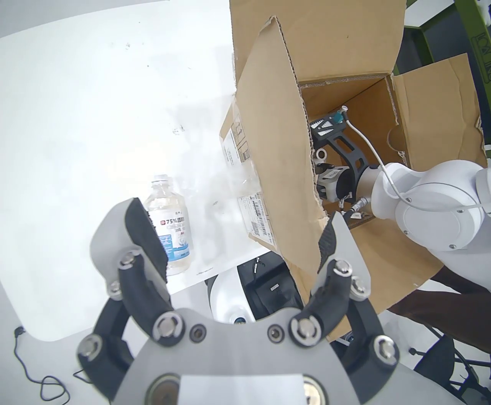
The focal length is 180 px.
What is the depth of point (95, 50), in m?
0.33
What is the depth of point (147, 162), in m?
0.36
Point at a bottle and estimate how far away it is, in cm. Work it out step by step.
Pixel: (166, 207)
Edge pixels: (155, 175), (186, 269)
Span in the image = sqrt((186 - 155)^2 + (269 - 175)^2) = 99 px
Real span: about 18.3 cm
Depth = focal length * real span / span in the image = 180 * 18.3 / 99 = 33.3 cm
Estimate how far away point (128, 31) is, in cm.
33.9
